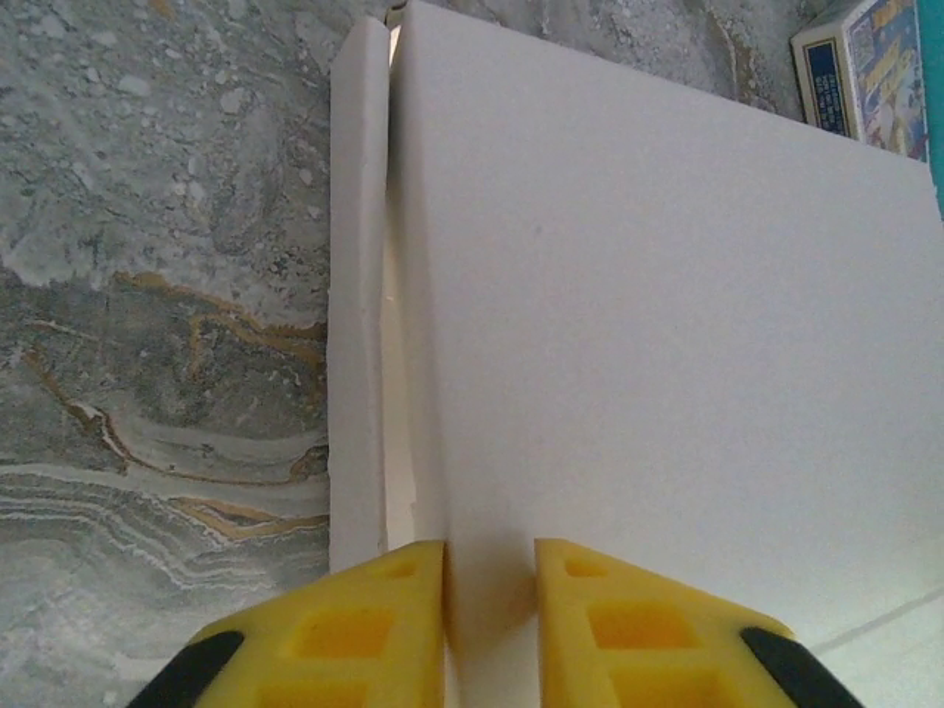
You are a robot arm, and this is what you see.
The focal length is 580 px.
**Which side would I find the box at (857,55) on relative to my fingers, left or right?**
Right.

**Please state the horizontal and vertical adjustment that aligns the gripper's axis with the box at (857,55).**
13.0 centimetres to the right, 8.0 centimetres up.

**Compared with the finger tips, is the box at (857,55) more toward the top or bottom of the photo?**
Top.

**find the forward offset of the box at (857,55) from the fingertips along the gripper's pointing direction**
Roughly 16.0 centimetres.

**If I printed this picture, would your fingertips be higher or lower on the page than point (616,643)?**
Higher.

